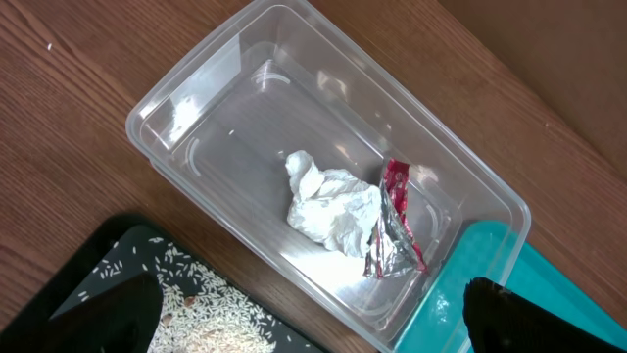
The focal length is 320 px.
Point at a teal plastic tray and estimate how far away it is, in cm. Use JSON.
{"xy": [436, 333], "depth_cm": 35.8}
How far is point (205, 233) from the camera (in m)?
0.319
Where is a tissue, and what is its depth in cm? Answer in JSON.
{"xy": [336, 201], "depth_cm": 31.5}
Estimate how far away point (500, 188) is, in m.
0.292
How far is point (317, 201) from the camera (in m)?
0.308
